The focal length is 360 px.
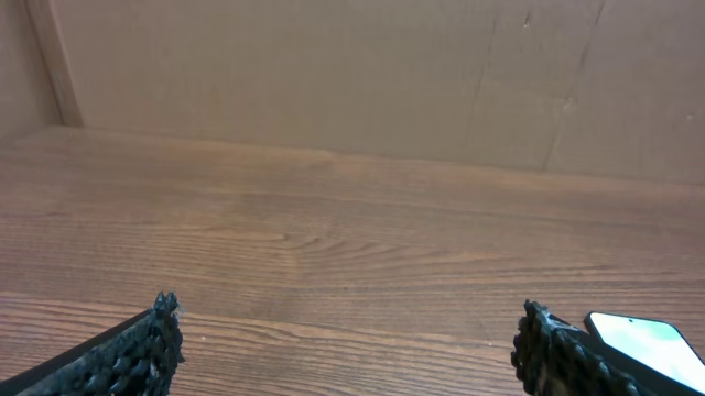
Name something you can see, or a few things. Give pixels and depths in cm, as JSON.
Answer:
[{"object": "brown cardboard wall", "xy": [332, 77], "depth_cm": 55.9}, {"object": "phone", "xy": [650, 340], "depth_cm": 30.0}]

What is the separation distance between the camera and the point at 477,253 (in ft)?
1.312

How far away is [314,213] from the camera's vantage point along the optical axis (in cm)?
44.4

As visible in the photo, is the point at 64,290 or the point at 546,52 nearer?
the point at 64,290

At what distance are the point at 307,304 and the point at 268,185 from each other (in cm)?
22.5

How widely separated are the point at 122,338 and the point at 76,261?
1.141 ft

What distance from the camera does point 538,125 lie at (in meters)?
0.580

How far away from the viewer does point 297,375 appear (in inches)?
10.15

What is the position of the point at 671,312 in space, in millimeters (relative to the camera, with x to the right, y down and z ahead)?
(306, 110, 341)

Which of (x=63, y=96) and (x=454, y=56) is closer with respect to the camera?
(x=454, y=56)

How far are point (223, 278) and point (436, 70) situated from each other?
1.396 feet

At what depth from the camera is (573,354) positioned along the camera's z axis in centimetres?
7.5

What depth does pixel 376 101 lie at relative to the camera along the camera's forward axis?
0.574 metres

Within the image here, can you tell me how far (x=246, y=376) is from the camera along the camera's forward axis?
0.254 meters

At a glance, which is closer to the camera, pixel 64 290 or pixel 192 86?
pixel 64 290

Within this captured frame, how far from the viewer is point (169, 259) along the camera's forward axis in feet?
1.159

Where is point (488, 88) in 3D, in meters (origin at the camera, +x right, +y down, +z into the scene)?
(0.210, -0.172, 0.556)

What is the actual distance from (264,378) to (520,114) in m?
0.530
